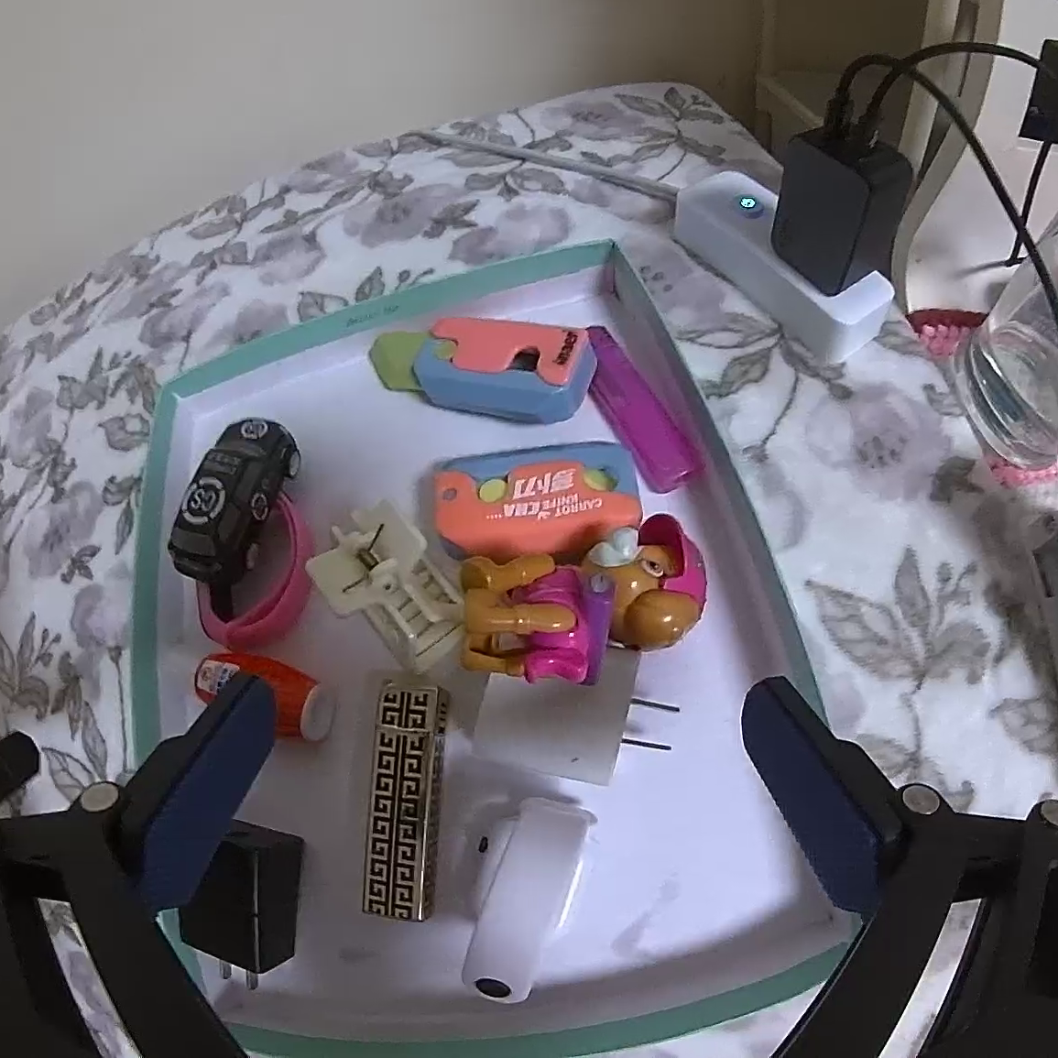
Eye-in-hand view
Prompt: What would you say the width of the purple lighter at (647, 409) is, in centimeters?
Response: 2.2 centimeters

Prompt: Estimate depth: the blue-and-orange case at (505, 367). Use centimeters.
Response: 20.9 centimeters

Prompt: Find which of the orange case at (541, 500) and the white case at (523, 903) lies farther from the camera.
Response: The orange case

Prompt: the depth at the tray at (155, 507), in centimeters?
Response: 21.5 centimeters

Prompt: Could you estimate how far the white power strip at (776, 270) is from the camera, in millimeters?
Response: 214 millimeters

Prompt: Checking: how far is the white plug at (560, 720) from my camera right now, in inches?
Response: 5.9 inches

